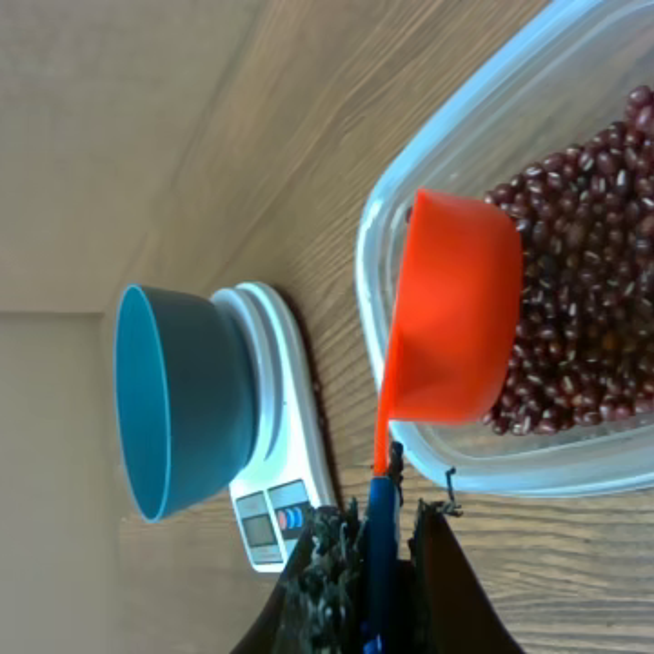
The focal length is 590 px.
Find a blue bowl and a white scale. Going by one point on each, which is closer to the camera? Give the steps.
Blue bowl: at (188, 406), depth ~ 35.8 cm
White scale: at (280, 487), depth ~ 42.0 cm
Compare the depths: 35.8 < 42.0
Closer to the camera: blue bowl
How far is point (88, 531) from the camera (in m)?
1.06
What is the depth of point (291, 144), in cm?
43.8
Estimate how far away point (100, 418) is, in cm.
112.2
